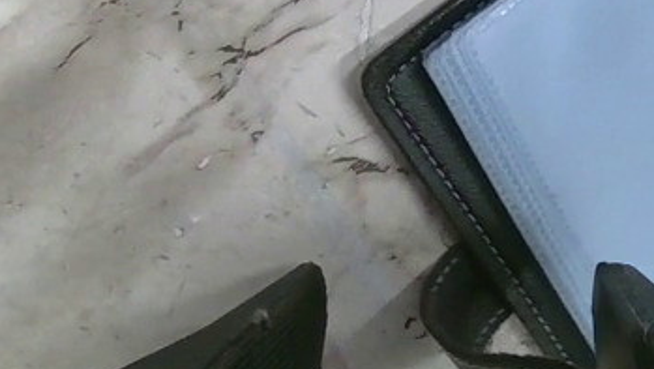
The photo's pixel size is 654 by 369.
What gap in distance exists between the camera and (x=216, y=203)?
0.149 meters

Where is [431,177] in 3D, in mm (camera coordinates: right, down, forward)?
(20, -1, 150)

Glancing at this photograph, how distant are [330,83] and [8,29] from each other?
0.051 metres

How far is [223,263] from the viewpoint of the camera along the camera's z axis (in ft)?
0.499

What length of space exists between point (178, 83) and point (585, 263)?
0.086 meters

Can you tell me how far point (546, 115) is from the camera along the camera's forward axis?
150 mm

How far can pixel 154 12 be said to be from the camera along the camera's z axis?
0.457 feet

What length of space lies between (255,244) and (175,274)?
0.57 inches

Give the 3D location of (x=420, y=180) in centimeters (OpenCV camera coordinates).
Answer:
(1.8, -0.1, 15.7)

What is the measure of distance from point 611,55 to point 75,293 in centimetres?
10.5

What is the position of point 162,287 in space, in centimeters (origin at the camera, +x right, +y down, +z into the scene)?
(-2.8, 1.8, 15.1)

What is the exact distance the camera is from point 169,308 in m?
0.152

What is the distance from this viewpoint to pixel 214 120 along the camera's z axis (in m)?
0.146

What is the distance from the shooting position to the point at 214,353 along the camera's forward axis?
104 mm

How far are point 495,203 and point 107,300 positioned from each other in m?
0.070

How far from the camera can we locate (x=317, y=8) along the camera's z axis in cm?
14.5

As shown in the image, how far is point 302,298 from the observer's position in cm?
13.3

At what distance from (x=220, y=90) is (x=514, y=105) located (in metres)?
0.052
